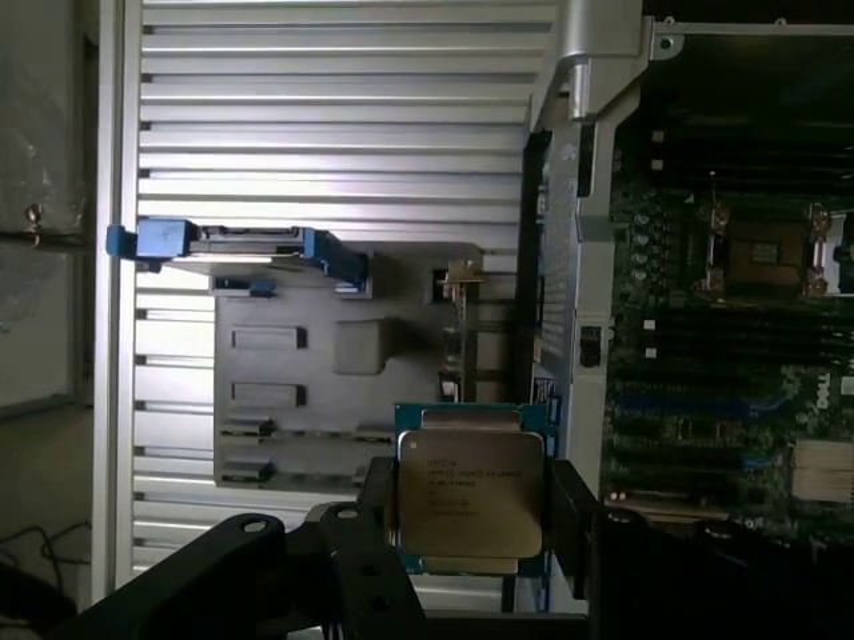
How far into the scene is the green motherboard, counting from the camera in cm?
39.2 cm
